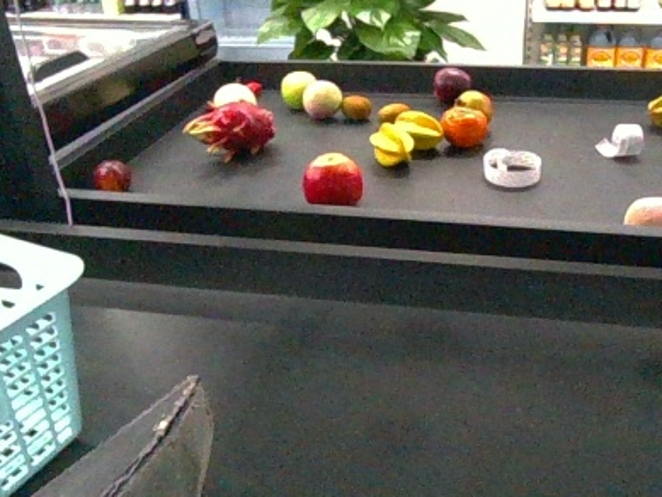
1. Please tell me the depth of the point at (x=553, y=169) as seen from the camera.
[a] 1.9 m [b] 0.7 m [c] 0.4 m [d] 1.2 m
[d]
2. Say how much deeper the point at (x=346, y=85) sits than the point at (x=390, y=448).
[a] 2.0 m [b] 1.0 m
[b]
3. Is the point at (x=80, y=53) in excess of 2 m from the lens?
[a] No [b] Yes
[a]
4. Find the depth of the point at (x=131, y=77).
[a] 2.5 m [b] 1.4 m
[b]
